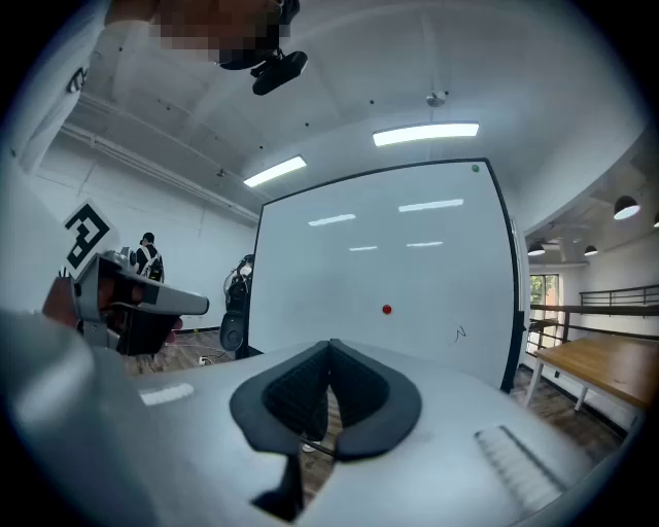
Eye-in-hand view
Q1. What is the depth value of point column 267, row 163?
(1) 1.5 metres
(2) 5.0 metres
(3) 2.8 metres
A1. 3

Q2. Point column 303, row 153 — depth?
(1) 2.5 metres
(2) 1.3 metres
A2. 1

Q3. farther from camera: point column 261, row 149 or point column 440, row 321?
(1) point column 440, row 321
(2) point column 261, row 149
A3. 2

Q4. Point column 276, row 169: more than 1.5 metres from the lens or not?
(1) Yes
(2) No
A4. 1

